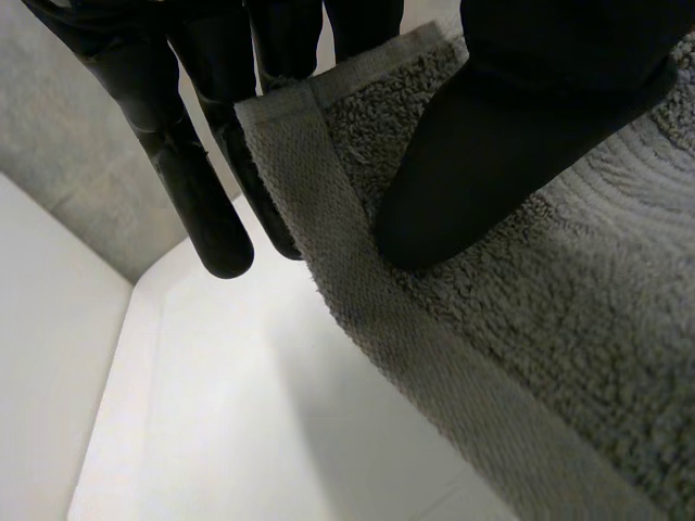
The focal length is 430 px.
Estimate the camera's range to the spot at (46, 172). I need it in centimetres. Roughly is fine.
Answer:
53 cm.
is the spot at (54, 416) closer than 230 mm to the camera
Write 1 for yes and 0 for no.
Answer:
0
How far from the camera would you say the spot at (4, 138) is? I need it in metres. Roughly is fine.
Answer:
0.51 m.
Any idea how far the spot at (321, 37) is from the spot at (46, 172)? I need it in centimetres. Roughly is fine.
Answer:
40 cm.
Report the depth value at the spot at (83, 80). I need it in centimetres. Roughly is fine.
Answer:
51 cm.
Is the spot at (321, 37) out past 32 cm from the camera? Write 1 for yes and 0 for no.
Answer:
1
